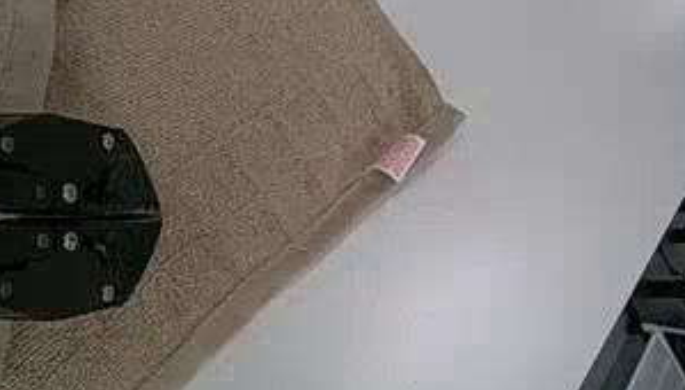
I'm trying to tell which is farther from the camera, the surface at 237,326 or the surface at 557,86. surface at 557,86
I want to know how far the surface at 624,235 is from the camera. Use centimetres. 39.8
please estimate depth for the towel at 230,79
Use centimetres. 23.6
